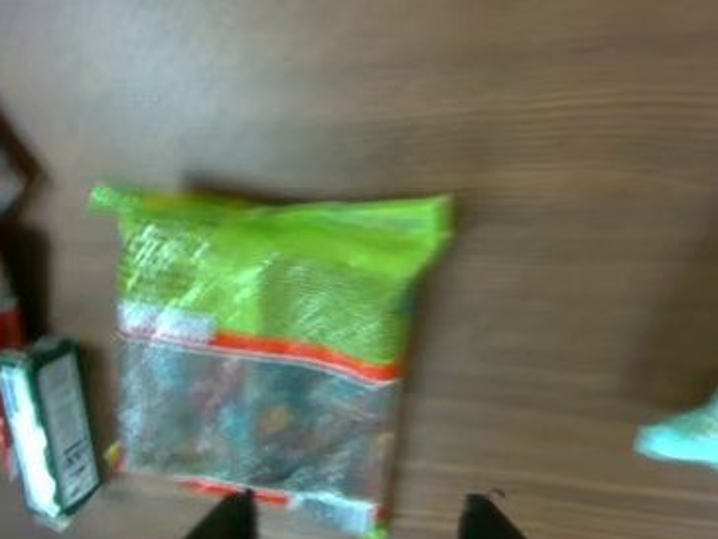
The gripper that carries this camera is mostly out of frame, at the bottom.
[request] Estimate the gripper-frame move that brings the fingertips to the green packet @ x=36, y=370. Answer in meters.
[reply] Move the gripper 0.162 m left, 0.099 m down and 0.201 m forward.
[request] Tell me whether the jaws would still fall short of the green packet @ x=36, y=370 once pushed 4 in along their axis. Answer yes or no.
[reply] Yes
